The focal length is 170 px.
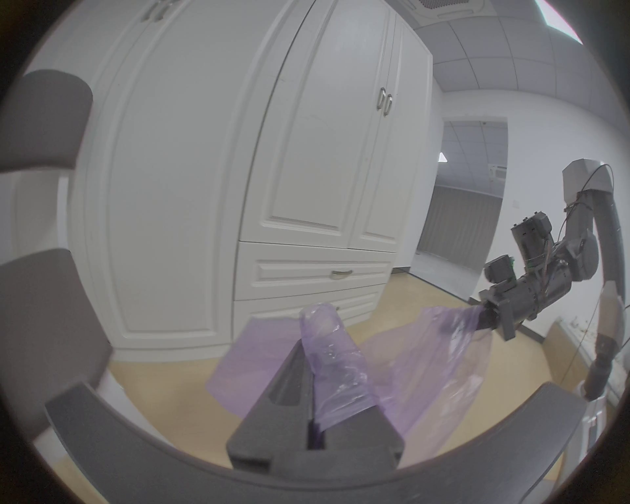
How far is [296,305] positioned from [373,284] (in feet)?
1.47

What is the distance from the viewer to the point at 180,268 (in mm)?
354

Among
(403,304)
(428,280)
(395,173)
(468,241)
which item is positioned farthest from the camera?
(468,241)

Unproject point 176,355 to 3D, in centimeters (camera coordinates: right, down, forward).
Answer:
(-45.6, 34.0, 41.0)

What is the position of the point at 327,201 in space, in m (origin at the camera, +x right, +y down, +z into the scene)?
(0.040, -0.163, 0.524)

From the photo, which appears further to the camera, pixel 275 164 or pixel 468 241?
pixel 468 241

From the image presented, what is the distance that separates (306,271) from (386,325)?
738 mm

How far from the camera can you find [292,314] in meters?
0.60

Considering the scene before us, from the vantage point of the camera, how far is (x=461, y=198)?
4321 mm

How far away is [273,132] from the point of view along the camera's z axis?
1.193ft

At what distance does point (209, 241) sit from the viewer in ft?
1.23

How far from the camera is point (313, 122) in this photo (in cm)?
40.4

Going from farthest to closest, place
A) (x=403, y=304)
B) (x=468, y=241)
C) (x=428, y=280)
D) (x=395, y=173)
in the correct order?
(x=468, y=241)
(x=428, y=280)
(x=403, y=304)
(x=395, y=173)

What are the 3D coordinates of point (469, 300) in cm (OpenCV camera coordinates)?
(196.6, 60.2, 165.6)

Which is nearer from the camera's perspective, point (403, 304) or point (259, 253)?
point (259, 253)

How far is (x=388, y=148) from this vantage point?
58.7 centimetres

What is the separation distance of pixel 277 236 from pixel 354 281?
0.43 m

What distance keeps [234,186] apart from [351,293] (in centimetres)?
64.5

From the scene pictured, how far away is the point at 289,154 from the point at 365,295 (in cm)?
72.8

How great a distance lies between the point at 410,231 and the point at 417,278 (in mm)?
714

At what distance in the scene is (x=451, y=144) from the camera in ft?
9.34

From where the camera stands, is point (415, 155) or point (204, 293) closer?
point (204, 293)

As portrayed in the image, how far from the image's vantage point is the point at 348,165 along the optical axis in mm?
520
